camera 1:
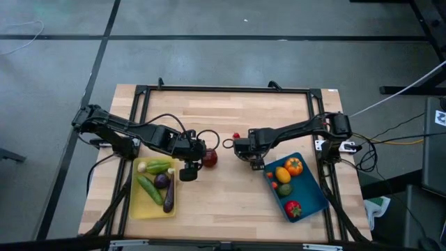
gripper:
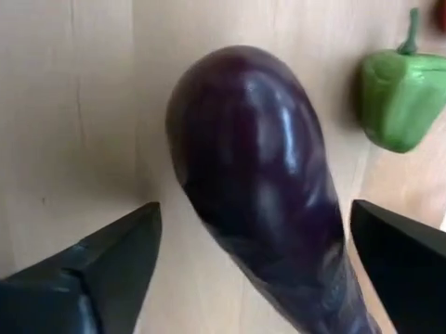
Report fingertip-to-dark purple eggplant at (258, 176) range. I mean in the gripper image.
4.5 cm
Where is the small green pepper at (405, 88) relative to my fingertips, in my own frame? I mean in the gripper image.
right by 4.8 cm, up by 4.6 cm, forward by 0.2 cm
